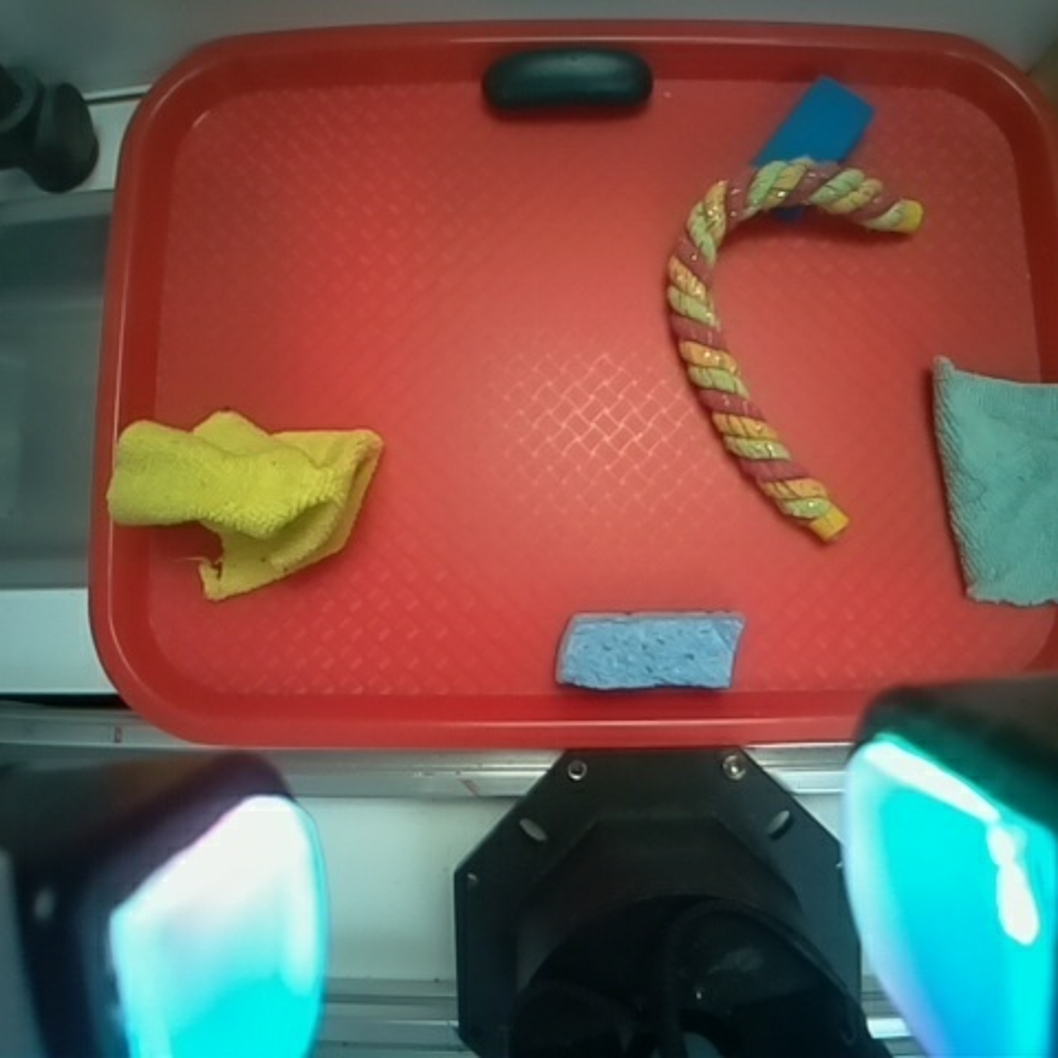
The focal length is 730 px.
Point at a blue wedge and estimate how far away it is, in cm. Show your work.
Pixel: (816, 126)
Opposite edges: (788, 114), (845, 160)
Apparent span = √((845 - 788)² + (160 - 114)²) = 73 px
Physical span ≈ 3.4 cm
Depth = focal length · physical span / apparent span = 730 · 3.4 / 73 = 34.0 cm
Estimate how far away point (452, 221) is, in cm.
32.6
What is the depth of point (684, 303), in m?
0.31
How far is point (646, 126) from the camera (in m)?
0.33
